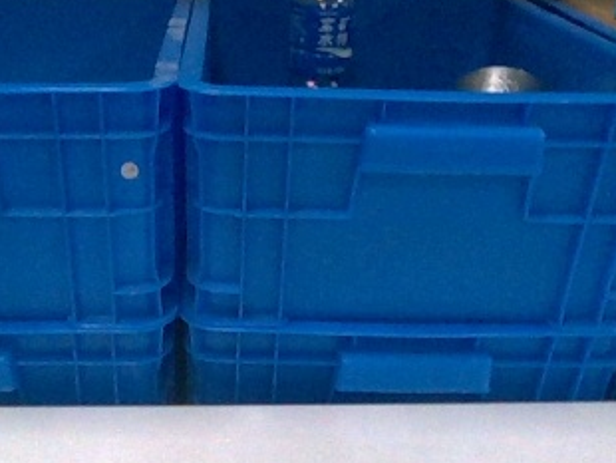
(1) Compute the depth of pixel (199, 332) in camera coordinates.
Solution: I'd estimate 52.9 centimeters.
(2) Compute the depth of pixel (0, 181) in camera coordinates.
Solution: I'd estimate 46.0 centimeters.
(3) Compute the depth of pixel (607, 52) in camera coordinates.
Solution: I'd estimate 62.3 centimeters.
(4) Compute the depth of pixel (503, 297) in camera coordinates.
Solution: I'd estimate 54.0 centimeters.
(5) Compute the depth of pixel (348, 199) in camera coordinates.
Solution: I'd estimate 49.6 centimeters.
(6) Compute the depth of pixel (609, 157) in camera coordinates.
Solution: I'd estimate 50.6 centimeters.
